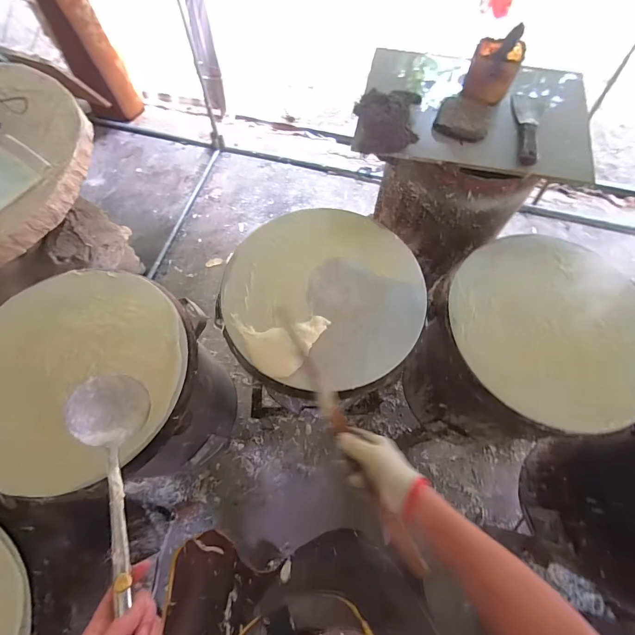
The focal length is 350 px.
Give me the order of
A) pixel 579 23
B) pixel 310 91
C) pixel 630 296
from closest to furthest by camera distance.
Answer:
1. pixel 630 296
2. pixel 579 23
3. pixel 310 91

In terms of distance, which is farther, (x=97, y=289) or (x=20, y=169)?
(x=20, y=169)

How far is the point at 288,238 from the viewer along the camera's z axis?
2.360ft

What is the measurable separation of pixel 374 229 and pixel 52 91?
3.608 feet

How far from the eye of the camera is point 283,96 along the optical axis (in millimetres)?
2223

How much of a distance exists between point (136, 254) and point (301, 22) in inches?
63.61

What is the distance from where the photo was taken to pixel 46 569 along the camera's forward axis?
0.53m

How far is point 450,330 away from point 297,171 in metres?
1.54

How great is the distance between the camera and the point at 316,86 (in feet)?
7.32

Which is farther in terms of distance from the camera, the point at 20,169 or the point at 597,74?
the point at 597,74

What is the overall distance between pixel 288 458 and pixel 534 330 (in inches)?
38.80

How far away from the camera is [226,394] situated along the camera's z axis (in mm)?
965

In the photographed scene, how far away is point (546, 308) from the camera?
65.8 cm

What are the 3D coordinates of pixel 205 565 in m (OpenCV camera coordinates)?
(-0.205, 0.452, 0.638)

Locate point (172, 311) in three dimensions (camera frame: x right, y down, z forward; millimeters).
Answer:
(-267, -12, 646)

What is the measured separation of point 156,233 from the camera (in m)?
1.72

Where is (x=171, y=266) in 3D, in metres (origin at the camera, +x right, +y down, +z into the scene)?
(-0.689, -0.240, 1.656)

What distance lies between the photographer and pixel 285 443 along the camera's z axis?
133.7 cm

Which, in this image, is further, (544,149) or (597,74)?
(597,74)

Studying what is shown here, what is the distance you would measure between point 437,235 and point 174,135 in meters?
1.92

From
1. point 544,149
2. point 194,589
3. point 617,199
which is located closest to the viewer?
point 194,589

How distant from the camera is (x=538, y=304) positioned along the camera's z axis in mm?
662

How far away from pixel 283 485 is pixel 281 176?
4.993 ft
